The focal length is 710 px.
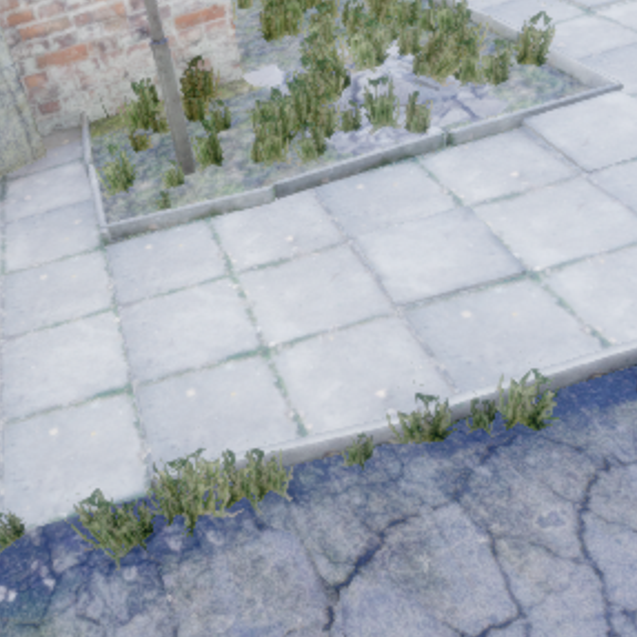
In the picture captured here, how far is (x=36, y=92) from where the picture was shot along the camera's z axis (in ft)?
27.0

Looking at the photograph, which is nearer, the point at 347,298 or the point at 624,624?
the point at 624,624

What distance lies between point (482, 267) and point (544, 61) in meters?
3.55

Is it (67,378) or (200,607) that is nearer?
(200,607)

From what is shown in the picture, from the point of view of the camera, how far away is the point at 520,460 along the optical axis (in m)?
4.28

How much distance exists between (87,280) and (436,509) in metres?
3.60

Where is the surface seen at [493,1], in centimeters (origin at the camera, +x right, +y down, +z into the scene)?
(207, -396, 990)

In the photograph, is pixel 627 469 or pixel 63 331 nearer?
pixel 627 469

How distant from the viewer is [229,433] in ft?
14.9

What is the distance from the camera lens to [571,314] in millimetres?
5208

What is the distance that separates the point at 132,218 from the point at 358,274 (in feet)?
7.32

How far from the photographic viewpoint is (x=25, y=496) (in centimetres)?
424

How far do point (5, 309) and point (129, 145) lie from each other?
117 inches

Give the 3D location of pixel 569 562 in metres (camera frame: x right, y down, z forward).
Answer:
(1.20, 1.23, 3.78)

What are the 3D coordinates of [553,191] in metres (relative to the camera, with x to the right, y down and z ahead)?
(1.82, -1.00, 6.38)

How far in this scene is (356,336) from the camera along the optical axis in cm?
520

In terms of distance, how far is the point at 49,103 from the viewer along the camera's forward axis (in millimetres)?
8371

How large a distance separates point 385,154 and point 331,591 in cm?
440

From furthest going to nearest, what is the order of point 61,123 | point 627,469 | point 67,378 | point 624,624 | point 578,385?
point 61,123 > point 67,378 > point 578,385 > point 627,469 > point 624,624

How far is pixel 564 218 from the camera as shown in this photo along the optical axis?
6072mm

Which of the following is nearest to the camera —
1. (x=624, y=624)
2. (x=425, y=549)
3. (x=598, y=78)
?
(x=624, y=624)

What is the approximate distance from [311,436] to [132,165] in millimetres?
4547

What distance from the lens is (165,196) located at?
672 centimetres
